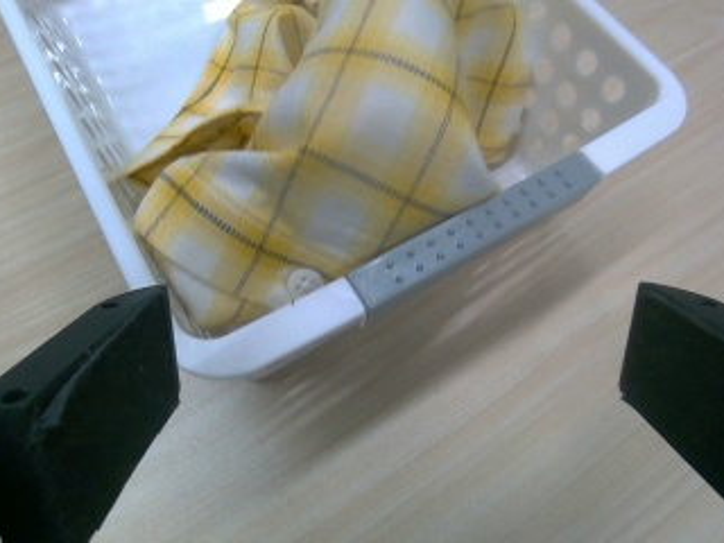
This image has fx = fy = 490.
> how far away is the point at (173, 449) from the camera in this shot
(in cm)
17.2 cm
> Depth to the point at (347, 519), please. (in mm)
168 mm
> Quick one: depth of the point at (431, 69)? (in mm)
122 mm
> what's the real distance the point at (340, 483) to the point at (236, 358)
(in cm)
8.2 cm
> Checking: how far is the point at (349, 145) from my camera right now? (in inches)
4.7 in
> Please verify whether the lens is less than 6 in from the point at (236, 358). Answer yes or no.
yes
